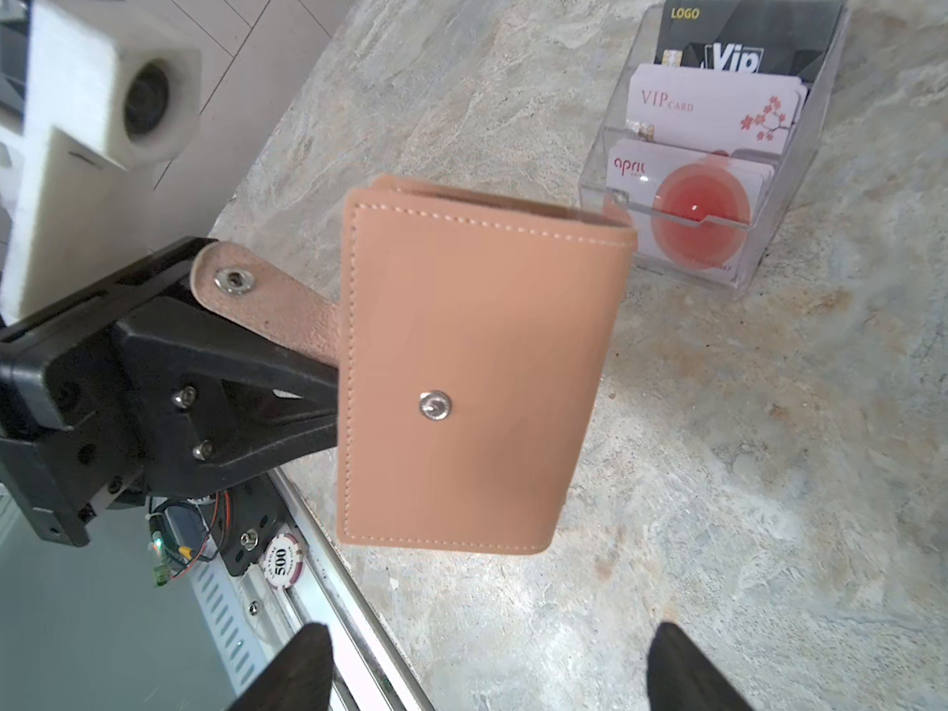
Operator: If sunlight bounced off a mirror at the metal stud at column 433, row 405 and landed on the pale pink card at column 713, row 108, which way in the frame would the reflected light travel, left or right?
Robot: right
Operator: In a depth map where nearer surfaces are rendered brighter, which of the metal stud at column 433, row 405 or the pale pink card at column 713, row 108 would appear brighter?
Robot: the metal stud
Operator: Suppose the frame were flipped horizontally; would the pale pink card at column 713, row 108 then be rightward of the metal stud at column 433, row 405?
Robot: no
